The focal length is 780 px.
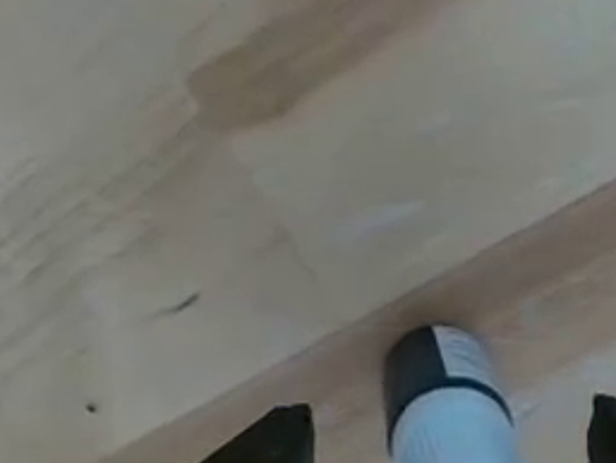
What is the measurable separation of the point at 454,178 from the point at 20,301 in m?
0.08

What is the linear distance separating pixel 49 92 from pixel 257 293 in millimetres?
46

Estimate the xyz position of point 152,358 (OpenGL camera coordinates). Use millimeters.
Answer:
(-27, -23, -139)

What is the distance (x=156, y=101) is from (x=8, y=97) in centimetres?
2.3

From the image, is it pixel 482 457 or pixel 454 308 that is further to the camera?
pixel 454 308

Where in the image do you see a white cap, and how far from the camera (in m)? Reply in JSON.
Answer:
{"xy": [454, 442], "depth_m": 0.100}

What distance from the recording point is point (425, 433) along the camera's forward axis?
104 mm

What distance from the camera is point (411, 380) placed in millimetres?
117

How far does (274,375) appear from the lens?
13.9 cm

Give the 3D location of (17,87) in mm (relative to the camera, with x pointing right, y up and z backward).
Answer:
(-45, 22, -127)

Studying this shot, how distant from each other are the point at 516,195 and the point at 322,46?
0.04m

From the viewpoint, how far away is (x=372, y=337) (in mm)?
136

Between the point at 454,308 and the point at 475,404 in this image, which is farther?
the point at 454,308

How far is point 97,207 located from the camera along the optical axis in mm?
132

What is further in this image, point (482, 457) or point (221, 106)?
point (221, 106)

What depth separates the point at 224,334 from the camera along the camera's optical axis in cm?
13.7

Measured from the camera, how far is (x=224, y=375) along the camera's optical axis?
0.14 metres

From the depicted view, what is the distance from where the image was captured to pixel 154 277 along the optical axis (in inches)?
5.30
